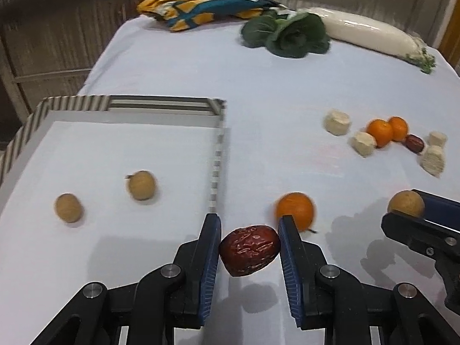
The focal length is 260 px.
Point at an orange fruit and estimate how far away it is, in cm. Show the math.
Position in the image: (297, 205)
Opposite edges: (277, 201), (313, 218)
Span in the image = sqrt((313 - 277)**2 + (218 - 201)**2) = 40 px
Real span ~ 3.0 cm
Depth = focal length * real span / span in the image = 260 * 3.0 / 40 = 19.5 cm
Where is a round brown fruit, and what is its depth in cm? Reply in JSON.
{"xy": [409, 203], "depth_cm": 14.0}
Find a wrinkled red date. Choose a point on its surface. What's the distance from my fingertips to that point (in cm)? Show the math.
Where the fingertips would meet: at (247, 229), depth ~ 13.1 cm
Wrinkled red date: at (250, 248), depth ~ 10.8 cm
Forward = object depth - fingertip depth = 10.8 - 13.1 = -2.3 cm
Right of the fingertips ~ 0.1 cm
Down from the fingertips ~ 0.3 cm
Total distance = sqrt(forward**2 + right**2 + down**2) = sqrt((-2.3)**2 + 0.1**2 + 0.3**2) = 2.3 cm
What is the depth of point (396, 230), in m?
0.135
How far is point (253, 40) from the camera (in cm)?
40.9
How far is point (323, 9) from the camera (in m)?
0.457
